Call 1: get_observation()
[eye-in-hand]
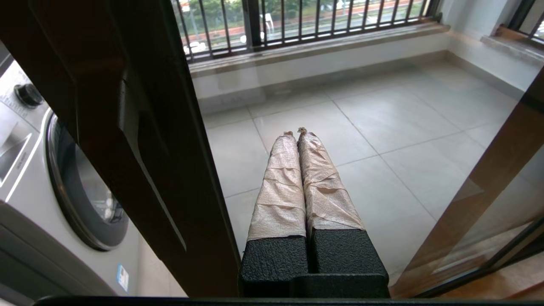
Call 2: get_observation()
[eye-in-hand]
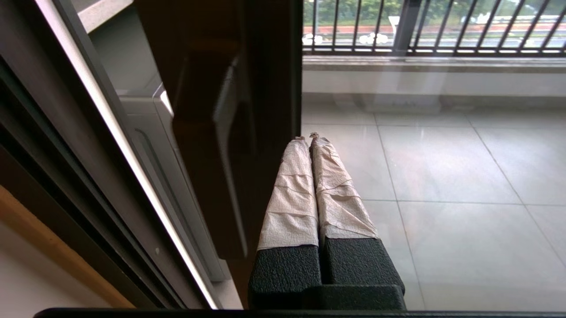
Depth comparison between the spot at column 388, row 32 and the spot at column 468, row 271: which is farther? spot at column 388, row 32
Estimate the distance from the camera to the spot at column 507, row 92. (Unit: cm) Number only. 190.4
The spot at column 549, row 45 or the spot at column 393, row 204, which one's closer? spot at column 393, row 204
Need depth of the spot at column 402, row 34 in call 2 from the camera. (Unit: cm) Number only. 200.5
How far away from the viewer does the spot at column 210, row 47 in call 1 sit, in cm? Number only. 213.9
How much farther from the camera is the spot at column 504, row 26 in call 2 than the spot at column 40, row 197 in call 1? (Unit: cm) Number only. 121.5
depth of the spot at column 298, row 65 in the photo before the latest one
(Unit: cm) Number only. 216.2
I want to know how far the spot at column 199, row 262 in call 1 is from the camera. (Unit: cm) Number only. 31.9
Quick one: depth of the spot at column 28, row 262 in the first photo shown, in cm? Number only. 64.7
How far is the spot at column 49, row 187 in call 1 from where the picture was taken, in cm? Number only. 69.8
